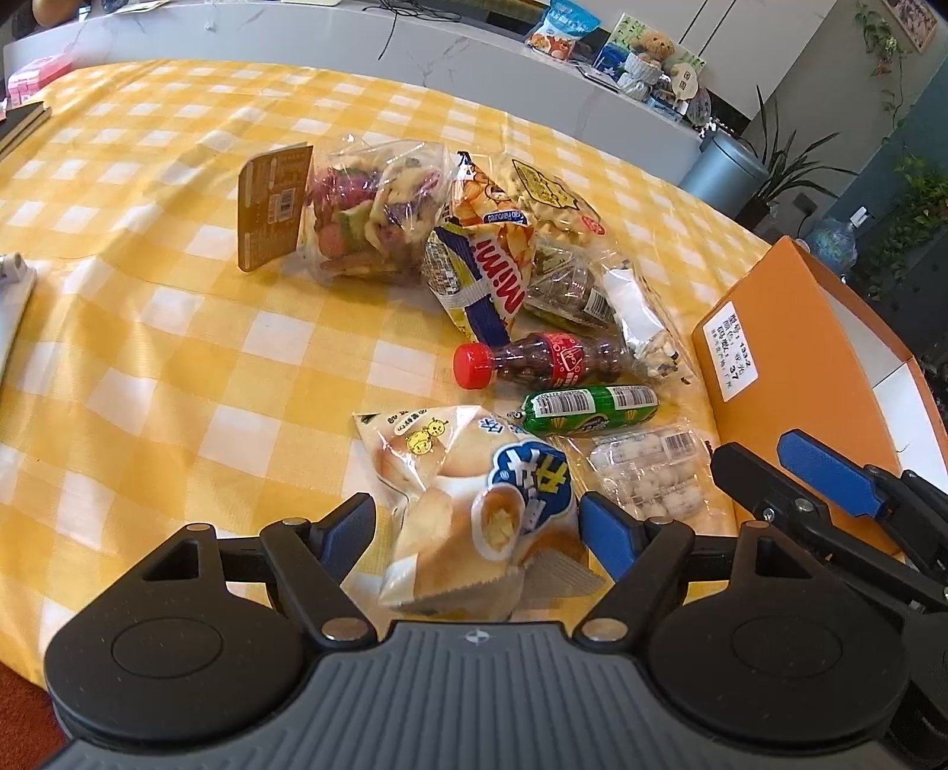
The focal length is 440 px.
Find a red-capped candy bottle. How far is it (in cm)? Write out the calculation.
Position in the image: (548, 359)
Edge pixels: (542, 333), (543, 388)
Apparent size = √((543 - 542)² + (388 - 333)²) = 55 px
True size ≈ 2.7 cm
Distance = focal length · true size / apparent size = 440 · 2.7 / 55 = 21.6 cm
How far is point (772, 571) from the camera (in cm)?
7.5
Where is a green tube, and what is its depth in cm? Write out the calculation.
Position in the image: (577, 410)
Edge pixels: (582, 388), (585, 432)
Apparent size = √((585 - 582)² + (432 - 388)²) = 44 px
True size ≈ 2.1 cm
Distance = focal length · true size / apparent size = 440 · 2.1 / 44 = 21.0 cm
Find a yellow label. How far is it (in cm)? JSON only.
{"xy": [548, 191], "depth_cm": 28.7}
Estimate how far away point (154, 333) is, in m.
0.168
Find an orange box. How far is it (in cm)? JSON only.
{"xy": [807, 359], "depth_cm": 20.1}
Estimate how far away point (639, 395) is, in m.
0.221
